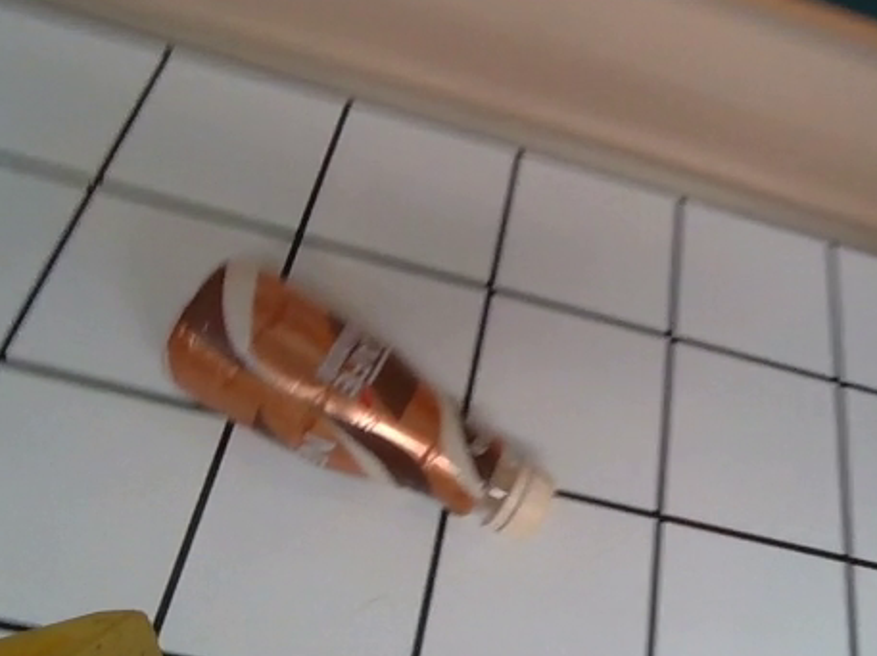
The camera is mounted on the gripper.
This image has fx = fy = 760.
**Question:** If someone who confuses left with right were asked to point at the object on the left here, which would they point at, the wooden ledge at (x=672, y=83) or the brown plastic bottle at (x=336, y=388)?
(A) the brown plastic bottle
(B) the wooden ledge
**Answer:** B

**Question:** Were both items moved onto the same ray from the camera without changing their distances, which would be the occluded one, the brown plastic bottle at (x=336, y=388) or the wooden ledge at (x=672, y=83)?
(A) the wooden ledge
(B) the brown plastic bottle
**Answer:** A

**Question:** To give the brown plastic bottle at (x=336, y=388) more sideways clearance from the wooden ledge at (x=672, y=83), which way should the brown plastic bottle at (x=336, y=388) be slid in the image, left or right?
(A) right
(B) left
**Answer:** B

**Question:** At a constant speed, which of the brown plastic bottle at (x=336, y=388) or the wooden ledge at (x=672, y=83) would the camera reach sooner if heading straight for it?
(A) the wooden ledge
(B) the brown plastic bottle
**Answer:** B

